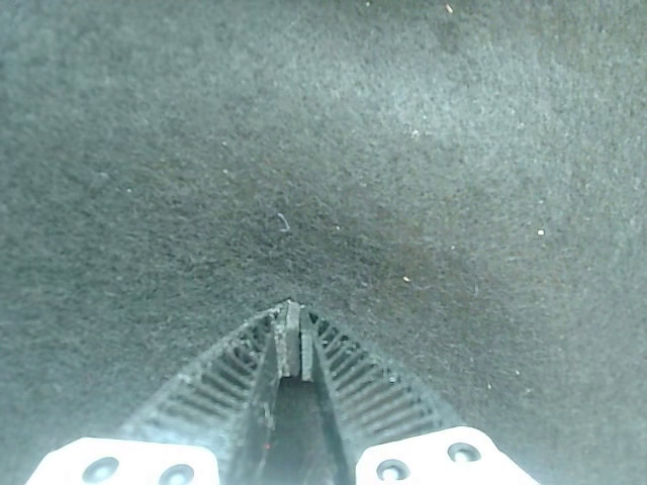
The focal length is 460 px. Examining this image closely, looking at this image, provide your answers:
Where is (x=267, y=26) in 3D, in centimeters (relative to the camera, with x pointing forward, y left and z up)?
(12.5, 1.4, 5.6)

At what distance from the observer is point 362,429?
3.69 inches

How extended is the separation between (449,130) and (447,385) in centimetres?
7.2

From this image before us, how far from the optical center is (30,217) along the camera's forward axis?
0.119m

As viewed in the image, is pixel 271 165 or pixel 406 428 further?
pixel 271 165

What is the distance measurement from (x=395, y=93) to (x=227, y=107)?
0.046m

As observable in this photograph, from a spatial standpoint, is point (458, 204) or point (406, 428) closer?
point (406, 428)

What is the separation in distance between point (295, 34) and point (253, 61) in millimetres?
14

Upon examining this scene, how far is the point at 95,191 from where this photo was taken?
0.121m

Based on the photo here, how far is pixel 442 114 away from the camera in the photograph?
0.425ft

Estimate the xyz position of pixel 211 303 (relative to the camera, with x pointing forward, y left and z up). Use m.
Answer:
(0.124, 0.029, -0.018)

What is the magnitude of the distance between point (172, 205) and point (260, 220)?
0.93 inches

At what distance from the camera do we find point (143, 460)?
3.14 inches

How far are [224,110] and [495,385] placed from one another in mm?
108

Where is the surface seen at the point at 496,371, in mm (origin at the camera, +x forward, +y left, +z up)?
(131, -51, -39)

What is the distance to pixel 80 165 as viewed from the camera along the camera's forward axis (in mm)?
120

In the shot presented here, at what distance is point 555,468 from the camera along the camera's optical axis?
0.130m

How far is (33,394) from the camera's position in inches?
4.72

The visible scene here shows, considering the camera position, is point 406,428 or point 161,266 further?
point 161,266

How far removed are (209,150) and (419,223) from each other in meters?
0.061

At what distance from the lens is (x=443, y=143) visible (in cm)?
12.9
